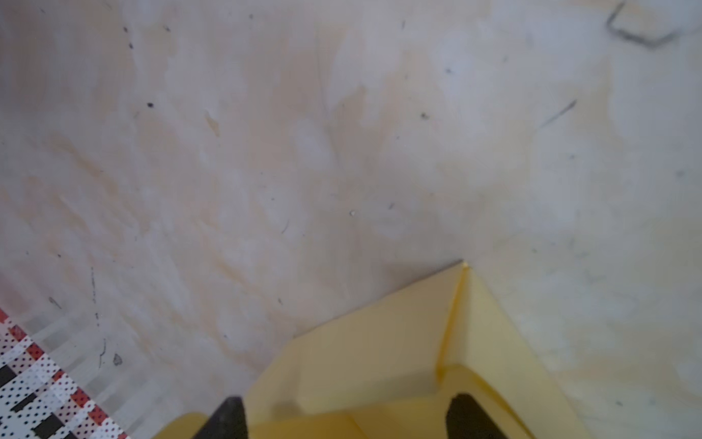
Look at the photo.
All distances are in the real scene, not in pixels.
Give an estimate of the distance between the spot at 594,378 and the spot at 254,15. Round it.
Somewhere around 6 in.

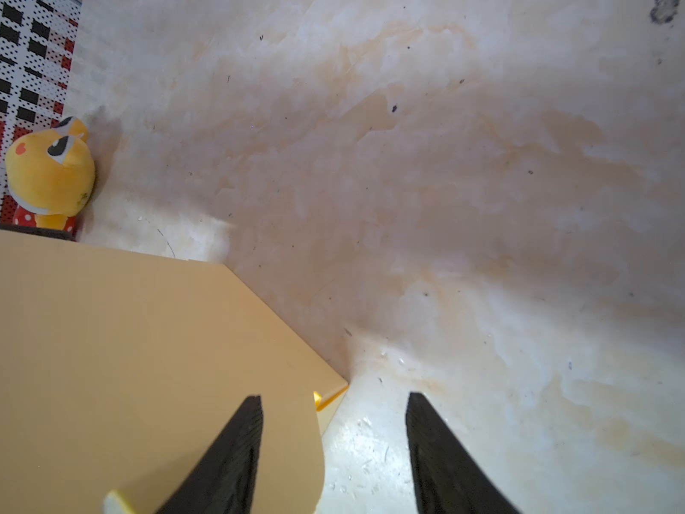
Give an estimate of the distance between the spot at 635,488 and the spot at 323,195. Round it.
Somewhere around 8 in.

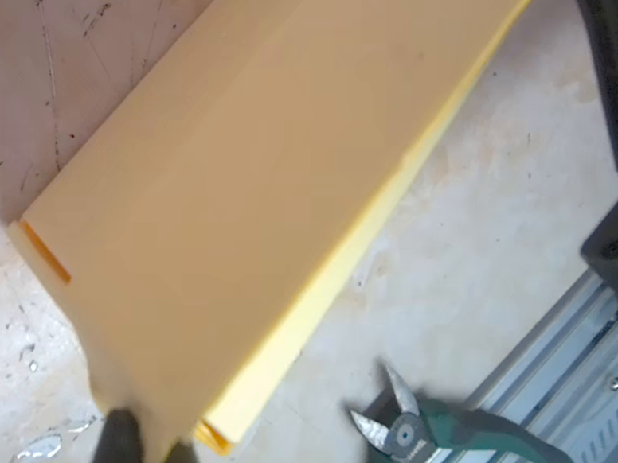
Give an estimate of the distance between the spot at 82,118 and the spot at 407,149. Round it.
Somewhere around 5 in.

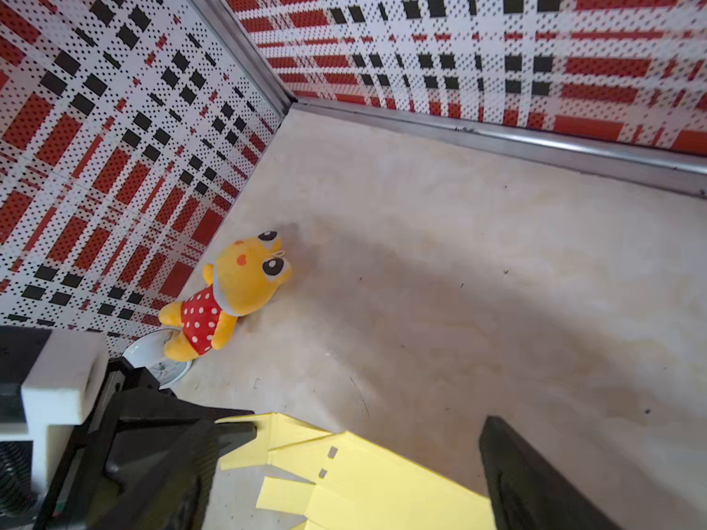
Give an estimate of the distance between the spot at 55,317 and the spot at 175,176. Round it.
Somewhere around 11 in.

